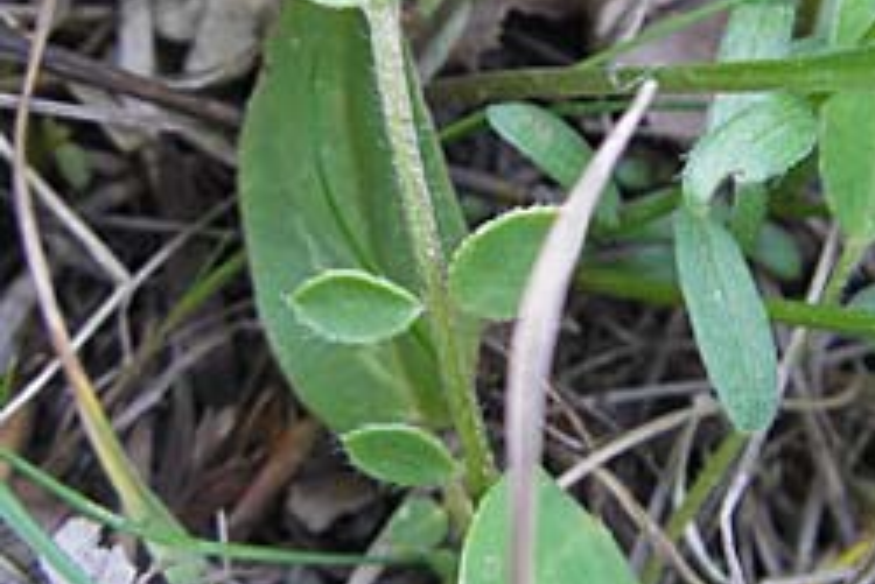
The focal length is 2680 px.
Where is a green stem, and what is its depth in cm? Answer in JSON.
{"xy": [428, 243], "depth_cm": 24.3}
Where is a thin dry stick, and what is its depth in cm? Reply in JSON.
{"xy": [47, 292], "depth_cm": 26.5}
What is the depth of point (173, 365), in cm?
27.8
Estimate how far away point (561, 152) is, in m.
0.256
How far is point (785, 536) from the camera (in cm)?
28.4
